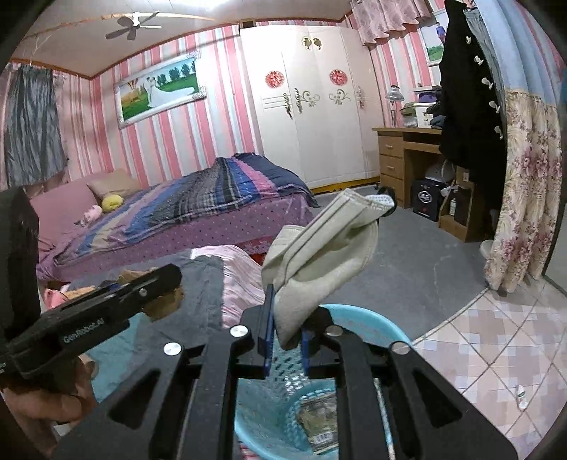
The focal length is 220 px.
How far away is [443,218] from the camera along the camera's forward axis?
130.0cm

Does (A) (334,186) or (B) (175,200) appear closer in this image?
(B) (175,200)

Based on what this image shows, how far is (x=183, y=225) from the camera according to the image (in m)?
0.940

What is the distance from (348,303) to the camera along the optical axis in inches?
36.90

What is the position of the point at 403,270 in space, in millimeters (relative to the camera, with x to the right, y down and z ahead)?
(645, 209, 1049)

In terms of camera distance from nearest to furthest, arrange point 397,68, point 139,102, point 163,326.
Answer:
point 163,326 → point 397,68 → point 139,102

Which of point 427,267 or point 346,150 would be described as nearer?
point 427,267

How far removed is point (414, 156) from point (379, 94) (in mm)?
1244

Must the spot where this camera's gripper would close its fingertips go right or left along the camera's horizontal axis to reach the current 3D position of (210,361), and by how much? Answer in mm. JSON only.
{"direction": "left", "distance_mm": 26}

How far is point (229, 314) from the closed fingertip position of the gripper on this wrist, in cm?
28.5

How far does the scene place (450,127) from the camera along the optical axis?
0.891 meters

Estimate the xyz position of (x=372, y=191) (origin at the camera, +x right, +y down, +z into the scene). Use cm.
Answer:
(99.0, -46.2, 227.7)

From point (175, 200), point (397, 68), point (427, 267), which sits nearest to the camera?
point (427, 267)

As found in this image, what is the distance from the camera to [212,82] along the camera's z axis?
2214 mm

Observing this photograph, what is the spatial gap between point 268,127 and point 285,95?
40.8 centimetres

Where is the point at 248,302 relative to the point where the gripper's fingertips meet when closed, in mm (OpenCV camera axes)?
(-81, 123, 346)

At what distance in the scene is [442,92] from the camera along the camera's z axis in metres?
0.818

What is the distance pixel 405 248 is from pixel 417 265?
19.1cm

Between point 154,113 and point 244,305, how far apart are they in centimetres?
293.4

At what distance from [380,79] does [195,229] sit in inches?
105.42

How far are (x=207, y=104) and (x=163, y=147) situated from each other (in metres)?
0.793

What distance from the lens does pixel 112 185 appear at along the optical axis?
6.699 ft

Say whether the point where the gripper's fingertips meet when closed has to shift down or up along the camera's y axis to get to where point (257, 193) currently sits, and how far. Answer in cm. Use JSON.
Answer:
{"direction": "up", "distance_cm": 21.6}

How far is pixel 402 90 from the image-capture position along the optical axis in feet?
5.789

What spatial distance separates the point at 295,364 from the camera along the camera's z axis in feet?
1.121

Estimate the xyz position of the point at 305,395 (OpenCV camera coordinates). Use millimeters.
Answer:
(45, 350, 370)

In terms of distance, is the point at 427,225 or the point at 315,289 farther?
the point at 427,225
